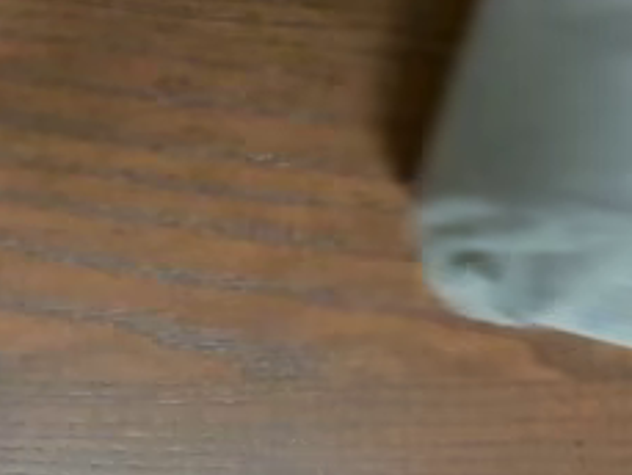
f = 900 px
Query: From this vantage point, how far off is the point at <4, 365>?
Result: Around 23.2 cm.
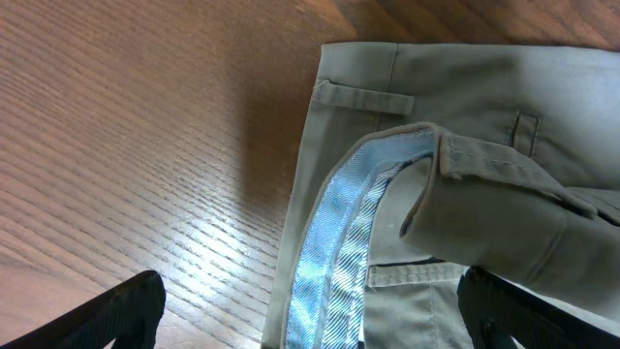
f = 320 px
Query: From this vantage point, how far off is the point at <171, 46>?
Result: Around 15.4 cm.
